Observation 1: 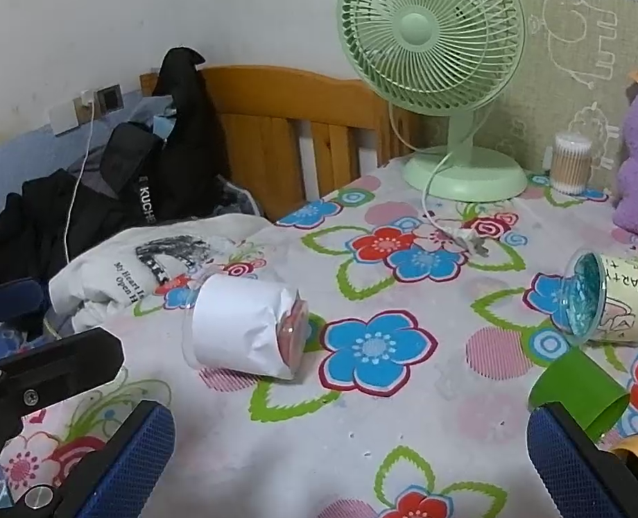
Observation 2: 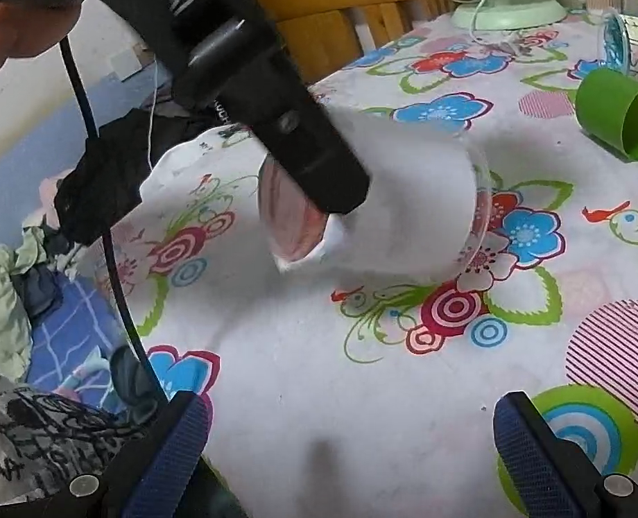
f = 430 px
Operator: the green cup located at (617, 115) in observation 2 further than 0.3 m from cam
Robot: No.
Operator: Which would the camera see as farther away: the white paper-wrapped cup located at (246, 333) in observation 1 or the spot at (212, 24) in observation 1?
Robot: The spot at (212, 24) in observation 1.
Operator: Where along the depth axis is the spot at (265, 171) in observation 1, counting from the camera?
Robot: 0.992 m.
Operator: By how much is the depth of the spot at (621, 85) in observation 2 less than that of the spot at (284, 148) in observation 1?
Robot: 0.714 m.
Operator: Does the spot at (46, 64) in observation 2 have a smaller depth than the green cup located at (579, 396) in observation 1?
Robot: No.
